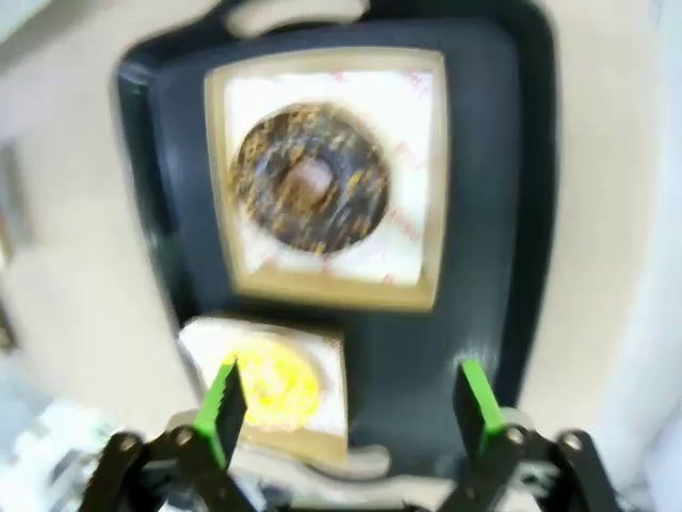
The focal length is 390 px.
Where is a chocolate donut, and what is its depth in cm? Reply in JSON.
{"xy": [310, 192], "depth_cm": 21.7}
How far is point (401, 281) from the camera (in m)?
0.248
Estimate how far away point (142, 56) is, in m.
0.220
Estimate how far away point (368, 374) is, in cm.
31.2
